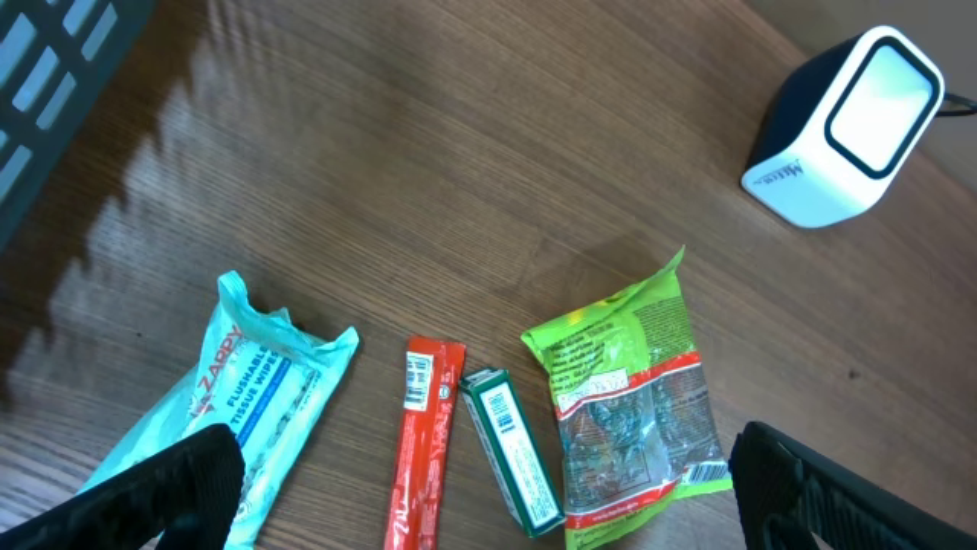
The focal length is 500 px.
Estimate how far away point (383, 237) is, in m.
0.302
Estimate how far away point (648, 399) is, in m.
0.309
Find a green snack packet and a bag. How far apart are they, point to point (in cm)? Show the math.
Green snack packet: at (615, 352), depth ≈ 30.3 cm
Bag: at (260, 384), depth ≈ 24.1 cm
Difference in the image plane ≈ 19.0 cm
Depth difference = 30.3 - 24.1 = 6.2 cm
Distance = sqrt(difference in the image plane^2 + depth difference^2) = sqrt(19.0^2 + 6.2^2) = 20.0 cm
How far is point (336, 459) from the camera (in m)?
0.280
